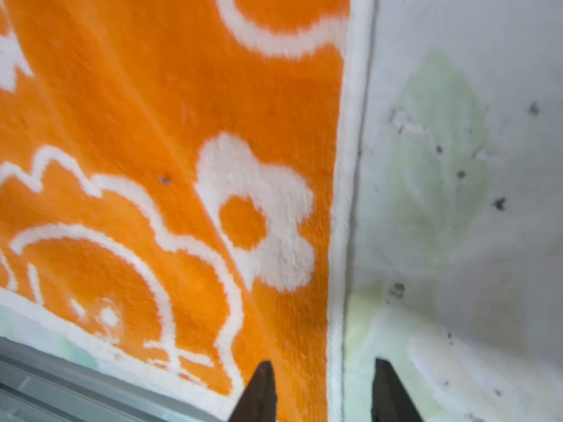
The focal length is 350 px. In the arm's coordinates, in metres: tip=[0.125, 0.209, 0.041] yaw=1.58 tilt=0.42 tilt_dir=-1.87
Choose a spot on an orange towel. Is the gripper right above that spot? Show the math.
Orange towel: at (117, 1)
Where the gripper would land: (353, 306)
Gap right in the image ≈ -0.084 m
Gap up in the image ≈ 0.094 m
Image right, in the arm's axes = (cos(yaw), sin(yaw)) = (cos(1.58), sin(1.58)) = (-0.009, 1.000)
Image up, in the arm's axes = (-sin(yaw), cos(yaw)) = (-1.000, -0.009)
Move = gap right × image right + gap up × image up = -0.084 × (-0.009, 1.000) + 0.094 × (-1.000, -0.009) = (-0.093, -0.085) m
Target = tip + move = (0.125, 0.209) + (-0.093, -0.085) = (0.032, 0.124) m
Length of the move = √((-0.093)² + (-0.085)²) = 0.126 m
Lined up (within 0.02 m)? 0.126 ≥ 0.02, so no
